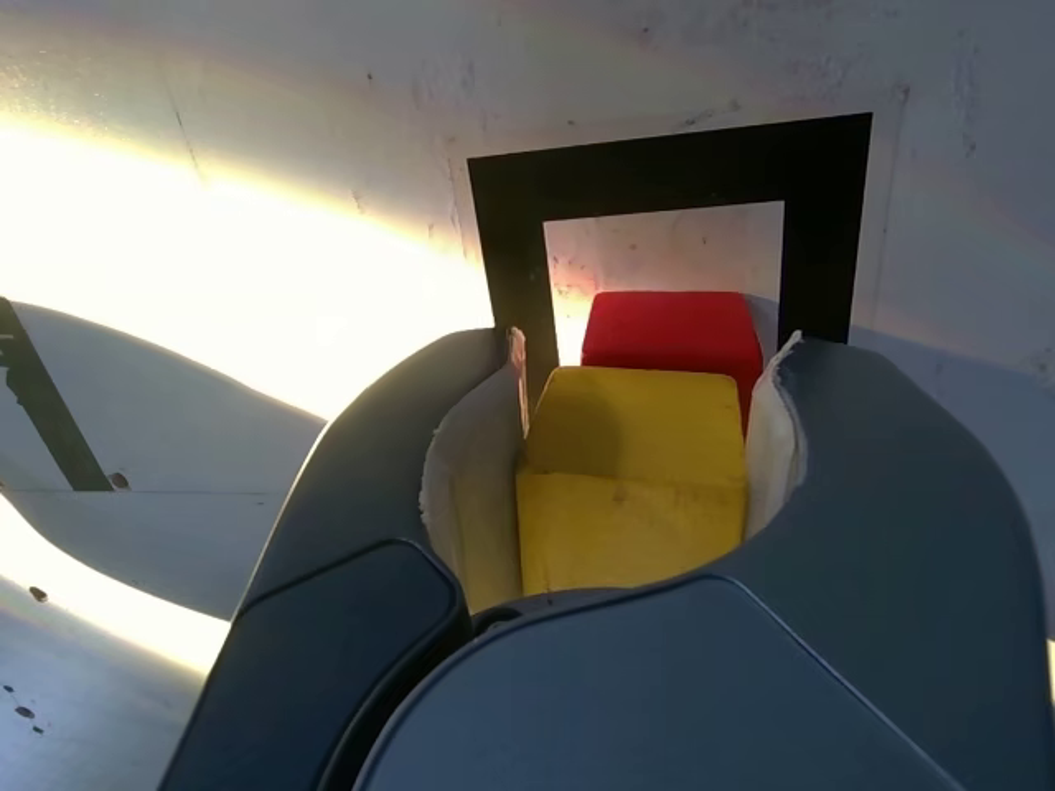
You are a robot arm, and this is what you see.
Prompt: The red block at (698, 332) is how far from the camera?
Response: ~0.148m

